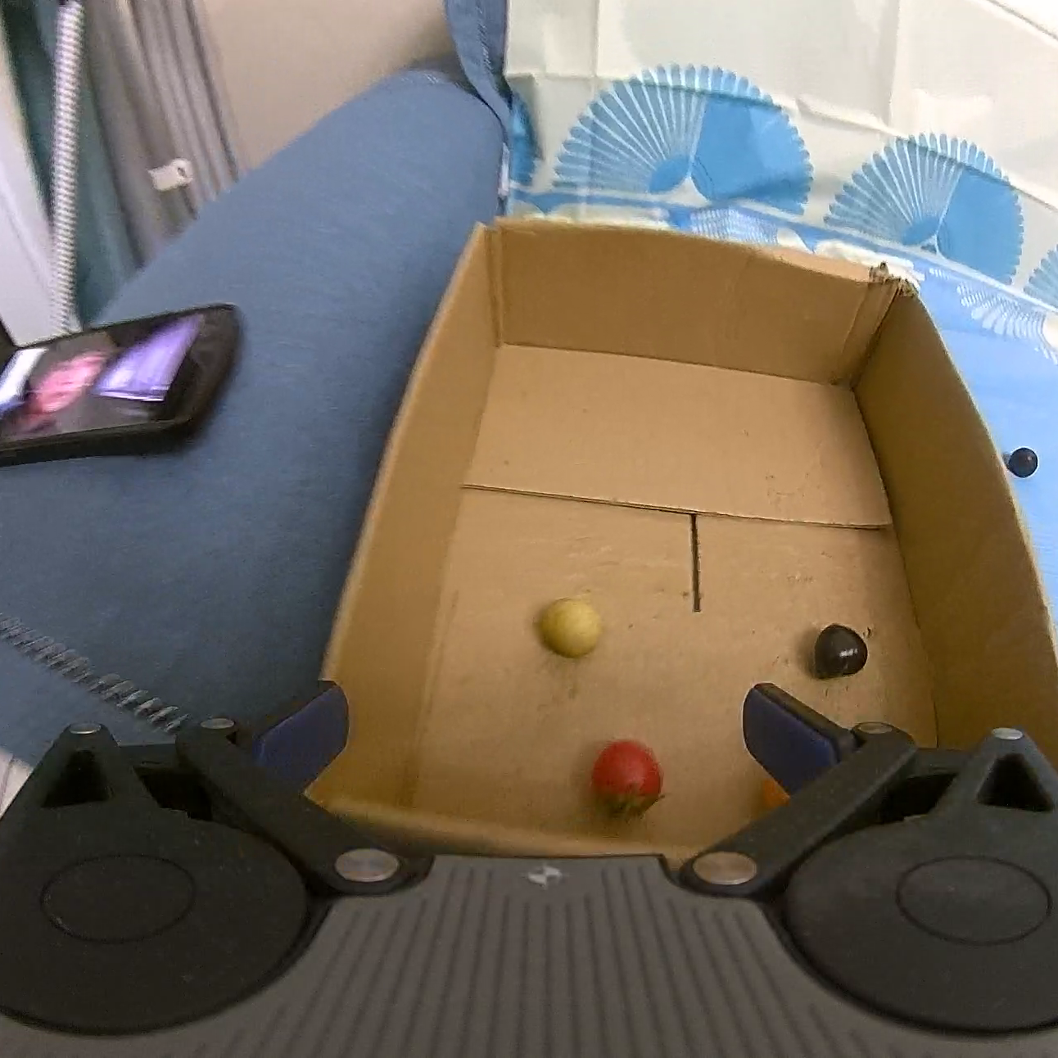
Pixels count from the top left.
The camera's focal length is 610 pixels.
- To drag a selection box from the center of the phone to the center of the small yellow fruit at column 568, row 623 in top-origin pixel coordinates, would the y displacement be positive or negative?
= positive
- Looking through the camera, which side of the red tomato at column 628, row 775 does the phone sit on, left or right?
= left
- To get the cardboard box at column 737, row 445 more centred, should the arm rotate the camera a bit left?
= no
